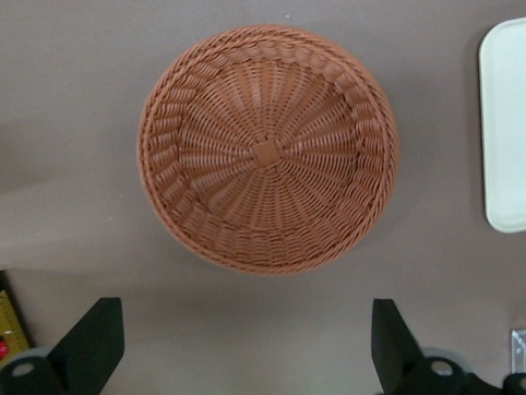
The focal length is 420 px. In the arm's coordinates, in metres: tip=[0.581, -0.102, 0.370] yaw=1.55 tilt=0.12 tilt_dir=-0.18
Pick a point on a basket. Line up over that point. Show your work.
Basket: pixel (269, 136)
Spot straight below the gripper: (275, 129)
Gap right in the picture ≈ -0.008 m
Gap up in the picture ≈ -0.008 m
Picture right, in the arm's axes = (cos(yaw), sin(yaw)) = (cos(1.55), sin(1.55)) = (0.021, 1.000)
Picture up, in the arm's axes = (-sin(yaw), cos(yaw)) = (-1.000, 0.021)
Move = gap right × picture right + gap up × picture up = -0.008 × (0.021, 1.000) + (-0.008) × (-1.000, 0.021) = (0.008, -0.008) m
Goal = tip + move = (0.581, -0.102) + (0.008, -0.008) = (0.589, -0.110) m
Length of the move = √(0.008² + (-0.008)²) = 0.011 m
Already lined up (within 0.02 m)? 0.011 < 0.02, so yes
